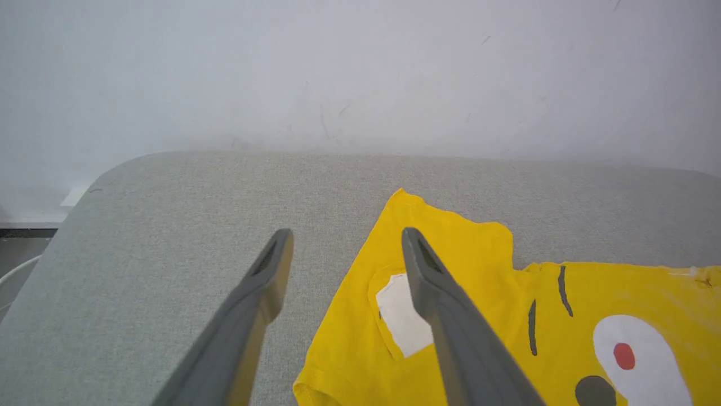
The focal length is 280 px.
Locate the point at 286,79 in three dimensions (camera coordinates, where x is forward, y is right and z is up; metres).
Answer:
(0.449, -0.117, 0.190)

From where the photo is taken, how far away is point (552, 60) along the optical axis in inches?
17.22

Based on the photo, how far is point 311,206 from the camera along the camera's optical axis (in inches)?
12.61

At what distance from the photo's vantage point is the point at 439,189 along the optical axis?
359 mm

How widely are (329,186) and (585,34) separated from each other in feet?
1.50

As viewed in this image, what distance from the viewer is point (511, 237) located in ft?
0.94

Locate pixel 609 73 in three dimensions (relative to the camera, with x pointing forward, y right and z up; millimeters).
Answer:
(457, 437, 214)

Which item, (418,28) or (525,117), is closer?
(418,28)

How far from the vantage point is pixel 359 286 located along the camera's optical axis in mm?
249

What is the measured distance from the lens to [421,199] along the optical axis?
12.73 inches

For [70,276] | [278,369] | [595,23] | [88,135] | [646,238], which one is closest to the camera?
[278,369]

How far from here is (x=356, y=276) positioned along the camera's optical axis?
25.6 centimetres

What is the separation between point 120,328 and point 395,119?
47.1 centimetres

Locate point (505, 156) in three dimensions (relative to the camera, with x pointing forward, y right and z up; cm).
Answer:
(59.9, 32.2, 8.6)

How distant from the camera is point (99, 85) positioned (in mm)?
435

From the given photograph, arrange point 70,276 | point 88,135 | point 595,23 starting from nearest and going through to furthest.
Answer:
point 70,276
point 595,23
point 88,135

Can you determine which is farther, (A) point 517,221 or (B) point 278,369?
(A) point 517,221

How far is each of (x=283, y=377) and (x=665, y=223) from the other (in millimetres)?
501

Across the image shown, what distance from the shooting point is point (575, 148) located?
23.29 inches

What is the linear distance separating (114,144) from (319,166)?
0.45 metres

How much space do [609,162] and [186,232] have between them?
85.9 centimetres

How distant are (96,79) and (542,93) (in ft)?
2.49
